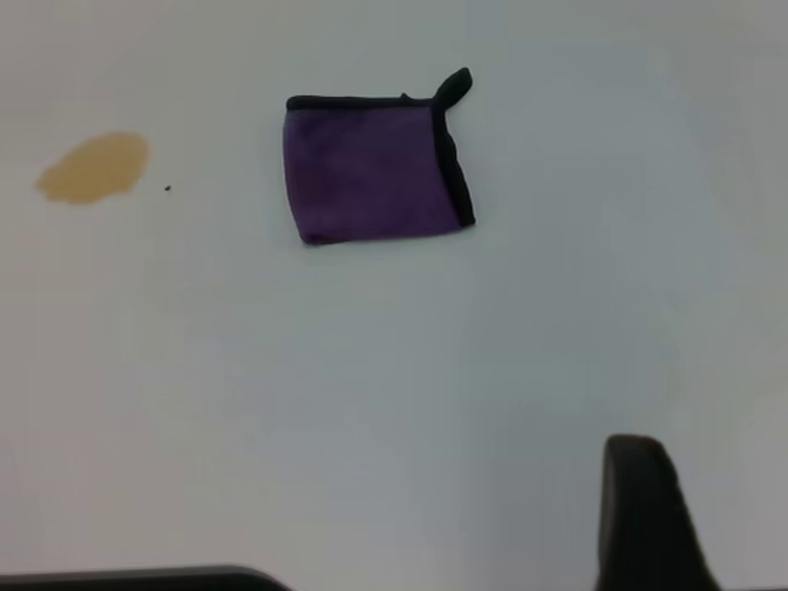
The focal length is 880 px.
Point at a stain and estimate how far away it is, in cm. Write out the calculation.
Pixel: (104, 168)
Edge pixels: (36, 186), (149, 153)
Size in pixels = √((149 − 36)² + (186 − 153)²) = 118 px
Actual size ≈ 7.5 cm
Depth = focal length × actual size ÷ size in pixels = 880 × 7.5 ÷ 118 = 55.9 cm
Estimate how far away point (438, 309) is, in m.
0.54
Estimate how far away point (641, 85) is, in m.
0.63
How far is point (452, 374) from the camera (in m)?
0.51
